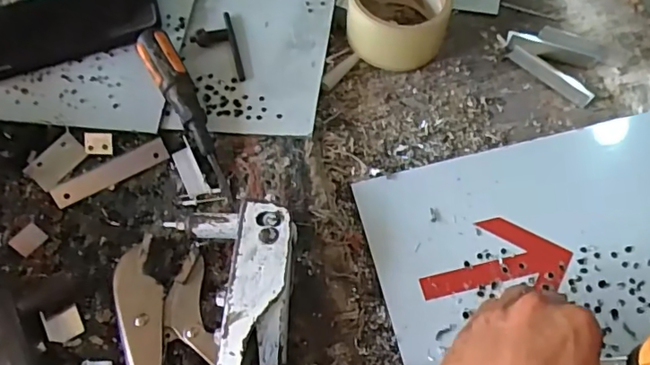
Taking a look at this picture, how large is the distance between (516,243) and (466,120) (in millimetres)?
113

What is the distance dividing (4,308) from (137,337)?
92 millimetres

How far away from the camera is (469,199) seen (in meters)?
0.40

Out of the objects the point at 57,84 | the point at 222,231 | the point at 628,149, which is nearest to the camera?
the point at 222,231

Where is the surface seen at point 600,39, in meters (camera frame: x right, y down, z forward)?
(0.244, -0.127, 0.475)

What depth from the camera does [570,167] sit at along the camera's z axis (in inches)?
16.23

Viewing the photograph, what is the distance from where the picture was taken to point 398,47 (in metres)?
0.45

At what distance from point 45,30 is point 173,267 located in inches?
10.47

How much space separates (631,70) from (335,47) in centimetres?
25.5

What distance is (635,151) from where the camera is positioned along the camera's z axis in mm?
416

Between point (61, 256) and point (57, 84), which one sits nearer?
point (61, 256)

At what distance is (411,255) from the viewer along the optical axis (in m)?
0.38

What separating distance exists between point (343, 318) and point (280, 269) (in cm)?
5.8

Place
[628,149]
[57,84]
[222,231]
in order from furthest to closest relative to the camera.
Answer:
[57,84], [628,149], [222,231]

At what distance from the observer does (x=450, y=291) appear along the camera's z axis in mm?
372

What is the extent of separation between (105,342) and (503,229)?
0.29 m

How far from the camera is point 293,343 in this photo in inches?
13.80

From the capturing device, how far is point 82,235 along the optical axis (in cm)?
40.4

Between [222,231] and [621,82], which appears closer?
[222,231]

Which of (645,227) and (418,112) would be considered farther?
(418,112)

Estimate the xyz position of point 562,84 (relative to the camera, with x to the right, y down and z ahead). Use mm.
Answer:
(200, -82, 451)

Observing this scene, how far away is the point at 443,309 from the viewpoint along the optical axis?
36.5cm

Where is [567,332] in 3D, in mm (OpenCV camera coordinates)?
(120, 74, 265)
